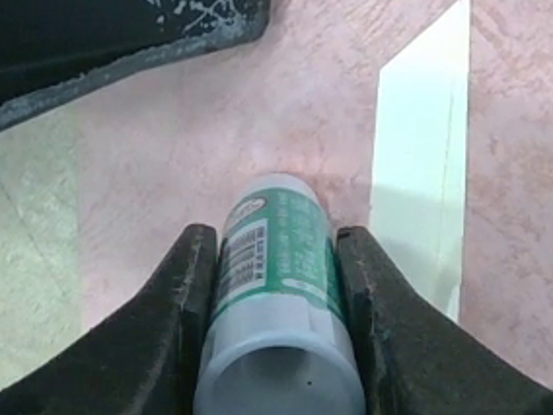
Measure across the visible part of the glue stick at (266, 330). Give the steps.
Real span ≈ 1.7 cm
Edges: (209, 330), (347, 330)
Span in the image = 347 - 209 = 138 px
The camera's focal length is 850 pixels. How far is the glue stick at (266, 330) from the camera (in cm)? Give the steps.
Distance = focal length * real span / span in the image = 850 * 1.7 / 138 = 10.5 cm
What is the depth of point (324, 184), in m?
0.17
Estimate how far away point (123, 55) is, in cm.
13.3
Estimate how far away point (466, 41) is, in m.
0.16
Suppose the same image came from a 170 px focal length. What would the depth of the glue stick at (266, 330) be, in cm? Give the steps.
Distance = focal length * real span / span in the image = 170 * 1.7 / 138 = 2.1 cm
